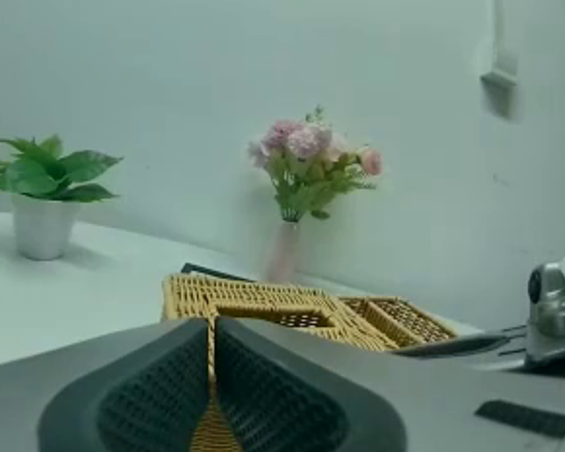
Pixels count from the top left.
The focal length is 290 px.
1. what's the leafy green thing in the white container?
it's a potted plant.
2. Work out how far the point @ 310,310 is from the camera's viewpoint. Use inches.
10.6
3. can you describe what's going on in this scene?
a dark gripper with two textured fingers is holding the edge of or reaching up to a tan woven basket on a white surface. behind it there's a pink vase of pink flowers against a pale wall, with a leafy plant in a white pot on the left. part of a metallic device pokes in from the right.
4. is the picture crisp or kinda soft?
a bit soft and blurry
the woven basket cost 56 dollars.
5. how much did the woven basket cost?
the woven basket cost 56 dollars.
